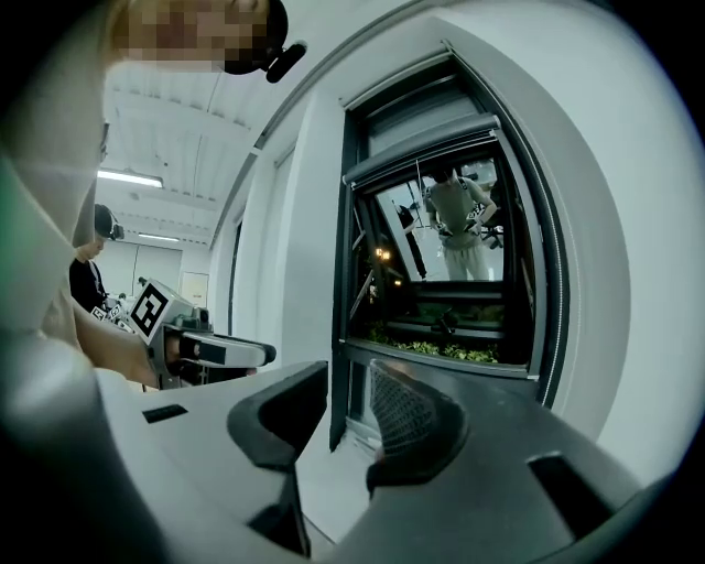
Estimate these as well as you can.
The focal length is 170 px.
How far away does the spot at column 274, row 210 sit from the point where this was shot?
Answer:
Approximately 124.7 centimeters.
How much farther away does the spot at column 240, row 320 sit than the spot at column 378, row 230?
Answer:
The spot at column 240, row 320 is farther by 24.0 centimeters.
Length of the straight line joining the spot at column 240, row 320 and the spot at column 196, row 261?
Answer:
I get 578.8 centimeters.
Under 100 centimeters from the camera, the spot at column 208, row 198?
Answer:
No
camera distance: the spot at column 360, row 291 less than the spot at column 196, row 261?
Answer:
Yes
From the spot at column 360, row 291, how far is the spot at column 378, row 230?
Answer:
37.6 centimeters or so.
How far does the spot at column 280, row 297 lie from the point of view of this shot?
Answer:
Looks like 55.8 centimeters.
